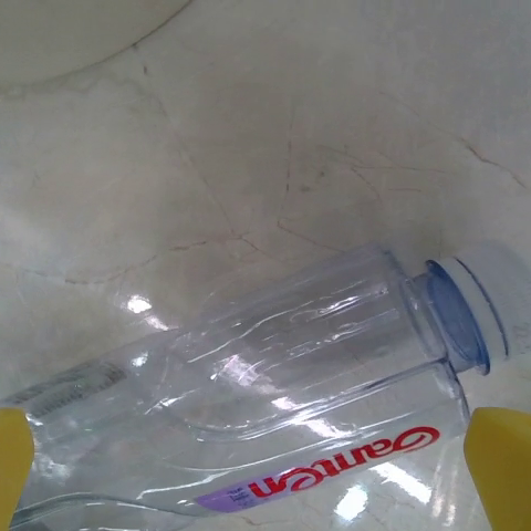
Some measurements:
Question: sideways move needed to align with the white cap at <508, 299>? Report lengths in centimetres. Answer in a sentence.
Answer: The arm's lateral step to align the jaws with the white cap at <508, 299> is 6 cm to the right.

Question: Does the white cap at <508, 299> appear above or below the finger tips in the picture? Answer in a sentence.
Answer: In the picture, the white cap at <508, 299> is above the finger tips.

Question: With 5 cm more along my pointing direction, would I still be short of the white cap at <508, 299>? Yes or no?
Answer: No.

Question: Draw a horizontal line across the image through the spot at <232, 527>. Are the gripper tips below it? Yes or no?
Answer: No.

